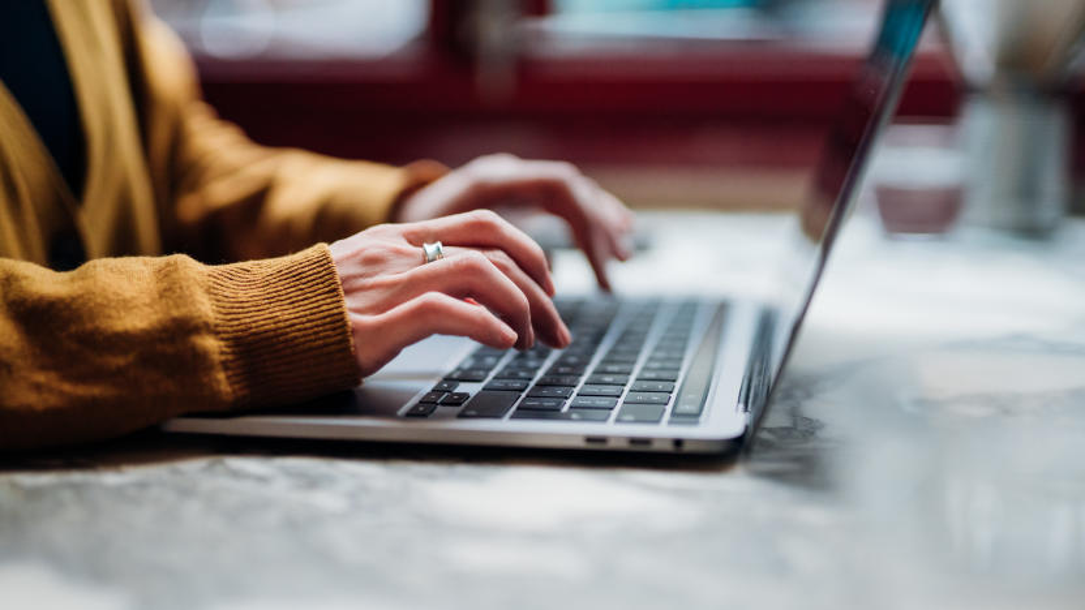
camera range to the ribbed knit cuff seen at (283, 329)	54.6 cm
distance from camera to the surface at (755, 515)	48.0 cm
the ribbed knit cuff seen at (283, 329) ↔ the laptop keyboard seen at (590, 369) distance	11.9 cm
